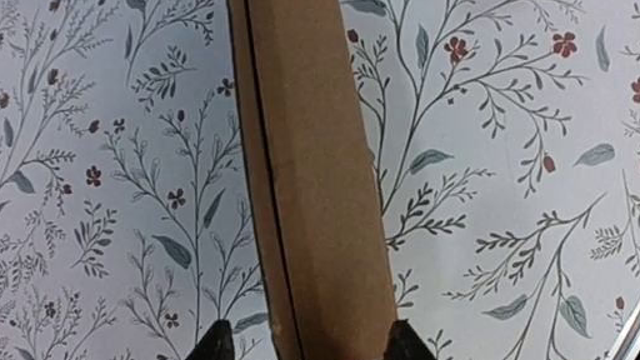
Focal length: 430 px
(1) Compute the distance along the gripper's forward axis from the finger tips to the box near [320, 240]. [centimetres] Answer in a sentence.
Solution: Projected onto the approach axis, the distance from the fingertips to the box near [320, 240] comes to 3.4 cm.
